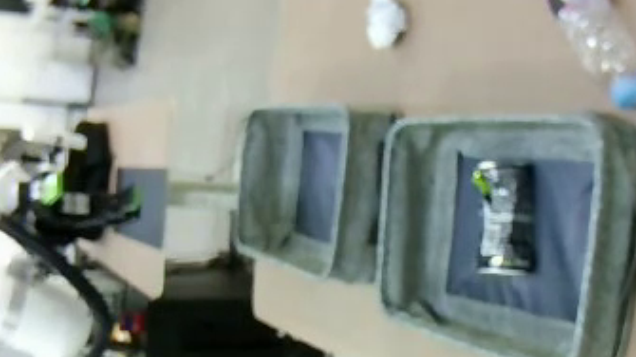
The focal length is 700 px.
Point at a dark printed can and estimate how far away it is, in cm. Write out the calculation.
Location: (502, 183)
Opposite edges: (502, 163), (506, 273)
Size in the image = √((506 - 502)² + (273 - 163)²) = 110 px
Actual size ≈ 10.8 cm
Depth = focal length × actual size / size in the image = 700 × 10.8 / 110 = 68.7 cm
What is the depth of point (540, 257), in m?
0.683
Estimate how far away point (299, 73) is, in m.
1.083
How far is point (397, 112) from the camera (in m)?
0.878
